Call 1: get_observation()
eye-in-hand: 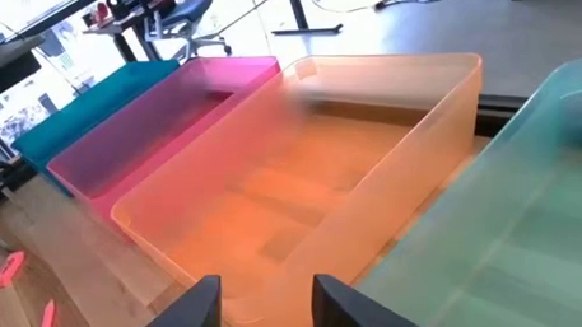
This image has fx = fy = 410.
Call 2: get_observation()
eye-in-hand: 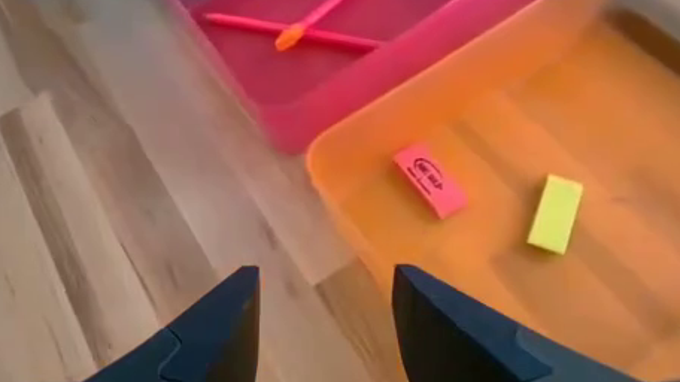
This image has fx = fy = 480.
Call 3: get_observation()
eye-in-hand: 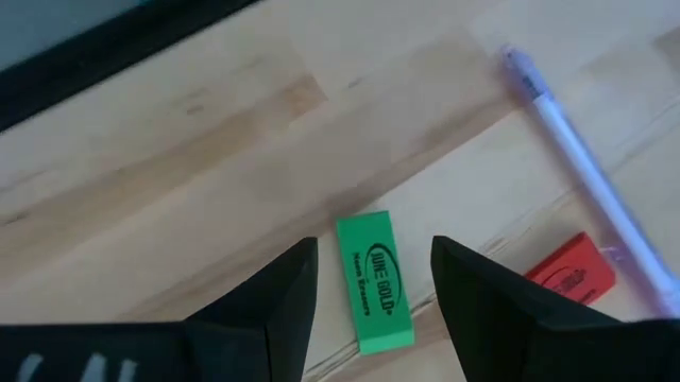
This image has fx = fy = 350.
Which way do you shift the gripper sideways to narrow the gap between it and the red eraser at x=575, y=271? right
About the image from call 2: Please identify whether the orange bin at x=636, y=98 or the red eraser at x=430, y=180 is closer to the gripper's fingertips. red eraser
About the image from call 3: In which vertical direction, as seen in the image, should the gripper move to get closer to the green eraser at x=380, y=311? down
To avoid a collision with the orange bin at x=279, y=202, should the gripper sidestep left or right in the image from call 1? left
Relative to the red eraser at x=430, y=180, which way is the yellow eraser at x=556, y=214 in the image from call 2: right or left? right
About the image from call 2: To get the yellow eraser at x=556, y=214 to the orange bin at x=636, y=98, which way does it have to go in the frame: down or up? up
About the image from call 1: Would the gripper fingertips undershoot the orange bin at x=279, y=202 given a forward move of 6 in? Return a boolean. True
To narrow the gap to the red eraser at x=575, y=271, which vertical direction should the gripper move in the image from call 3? down
